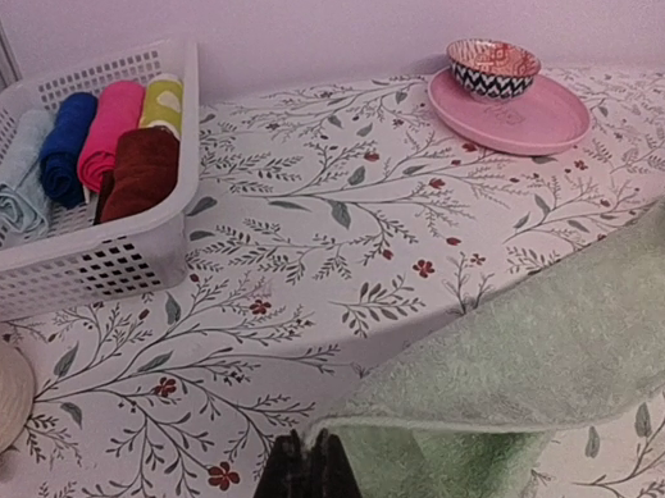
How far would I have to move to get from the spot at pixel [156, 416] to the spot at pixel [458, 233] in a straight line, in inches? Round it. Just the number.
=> 11
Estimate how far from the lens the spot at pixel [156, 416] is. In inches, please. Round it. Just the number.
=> 10
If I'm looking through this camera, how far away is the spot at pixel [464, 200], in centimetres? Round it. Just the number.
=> 38
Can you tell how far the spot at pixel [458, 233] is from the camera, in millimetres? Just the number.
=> 356
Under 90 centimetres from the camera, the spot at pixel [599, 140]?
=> yes
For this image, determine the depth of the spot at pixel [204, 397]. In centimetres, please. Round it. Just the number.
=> 27
